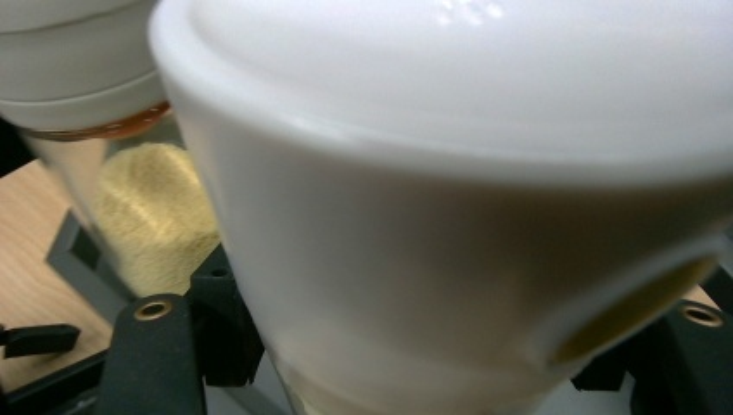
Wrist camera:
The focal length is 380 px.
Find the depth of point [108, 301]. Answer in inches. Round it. That's 6 inches.
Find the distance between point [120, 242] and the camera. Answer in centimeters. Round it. It's roughly 14 centimeters from the lens.
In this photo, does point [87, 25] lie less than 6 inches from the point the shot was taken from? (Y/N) Y.
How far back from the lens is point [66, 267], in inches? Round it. 7 inches or so.
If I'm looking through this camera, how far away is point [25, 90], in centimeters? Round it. Looks like 9 centimeters.
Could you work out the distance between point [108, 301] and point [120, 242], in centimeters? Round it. Approximately 4 centimeters.
